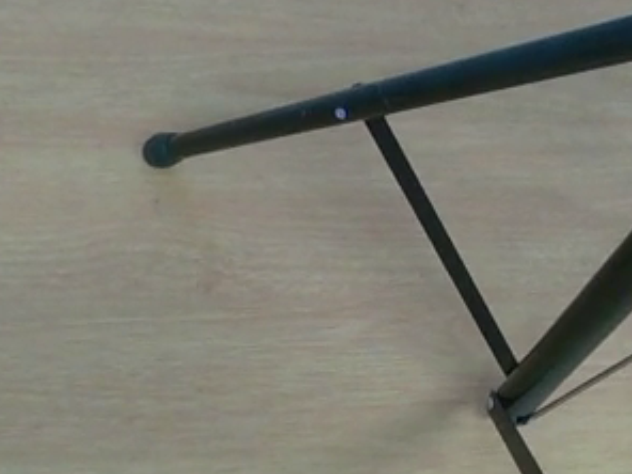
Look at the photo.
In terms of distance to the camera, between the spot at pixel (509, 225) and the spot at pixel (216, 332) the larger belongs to the spot at pixel (509, 225).
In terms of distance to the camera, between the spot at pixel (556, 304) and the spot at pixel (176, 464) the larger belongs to the spot at pixel (556, 304).
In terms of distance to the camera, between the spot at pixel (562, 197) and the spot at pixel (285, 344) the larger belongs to the spot at pixel (562, 197).
